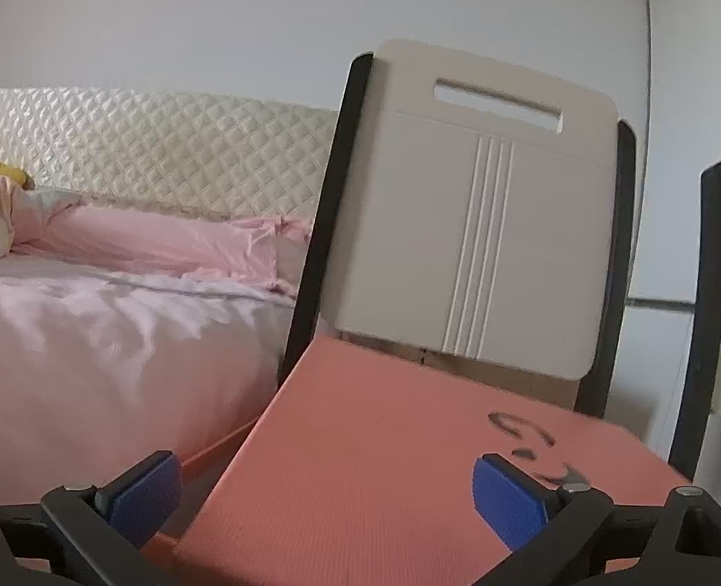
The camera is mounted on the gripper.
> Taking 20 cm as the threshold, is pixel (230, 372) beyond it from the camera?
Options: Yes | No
Yes
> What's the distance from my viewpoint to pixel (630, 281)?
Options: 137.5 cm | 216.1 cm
137.5 cm
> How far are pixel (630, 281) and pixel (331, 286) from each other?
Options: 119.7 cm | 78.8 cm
119.7 cm
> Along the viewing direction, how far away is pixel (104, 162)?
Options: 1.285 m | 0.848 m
1.285 m
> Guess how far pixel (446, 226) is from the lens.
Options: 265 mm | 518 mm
518 mm
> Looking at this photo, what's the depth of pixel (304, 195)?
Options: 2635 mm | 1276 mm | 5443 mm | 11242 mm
1276 mm
